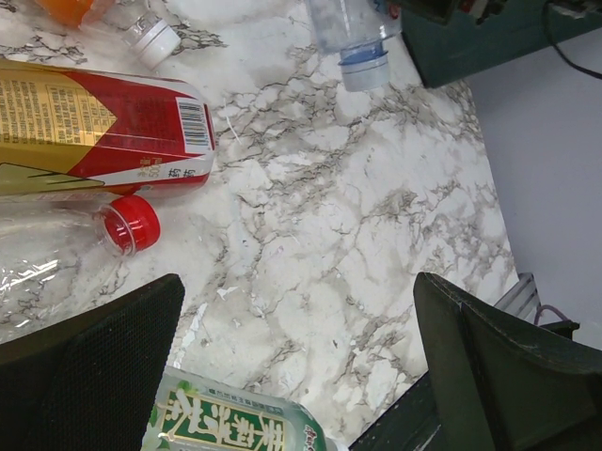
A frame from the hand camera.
> Along the viewing direction, how far away is the red cap?
A) 22.3 cm
B) 106.1 cm
C) 48.7 cm
D) 231.3 cm
A)
> Width of the red cap greater than 7 cm?
A) No
B) Yes
A)
